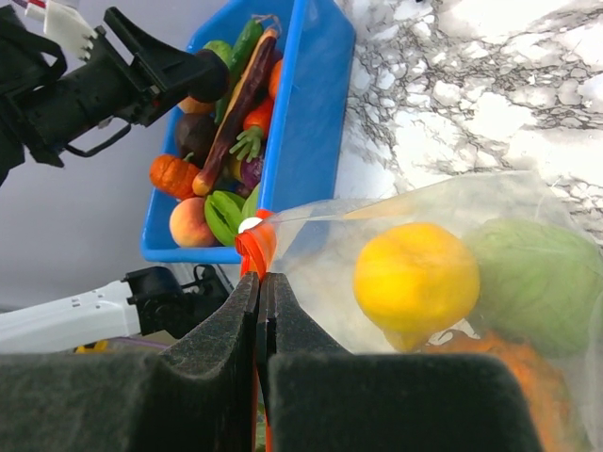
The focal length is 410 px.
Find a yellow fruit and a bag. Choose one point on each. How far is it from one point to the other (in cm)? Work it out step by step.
Yellow fruit: pixel (415, 275), depth ≈ 22.8 cm
Bag: pixel (456, 267), depth ≈ 23.5 cm
Offset in the image plane ≈ 2.7 cm
Depth offset = 23.5 − 22.8 = 0.7 cm
Straight-line distance = √(offset in the image plane² + depth offset²) = √(2.7² + 0.7²) = 2.8 cm
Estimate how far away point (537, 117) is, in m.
0.35
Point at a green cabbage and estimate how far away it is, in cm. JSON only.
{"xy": [545, 301], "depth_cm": 25.5}
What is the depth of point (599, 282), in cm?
26.7
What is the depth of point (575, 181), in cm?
31.6
